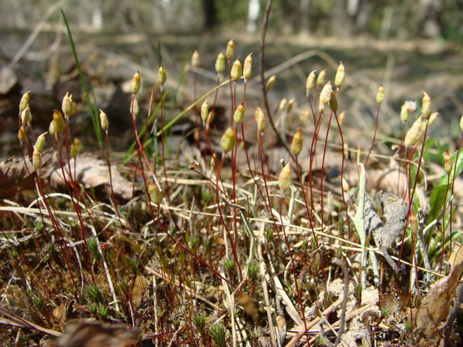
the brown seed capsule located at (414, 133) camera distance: 7.6 cm
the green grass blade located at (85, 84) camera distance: 10.5 cm
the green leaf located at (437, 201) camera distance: 8.6 cm
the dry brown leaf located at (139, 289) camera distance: 8.2 cm
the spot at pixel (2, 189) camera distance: 9.2 cm
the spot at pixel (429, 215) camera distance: 8.8 cm
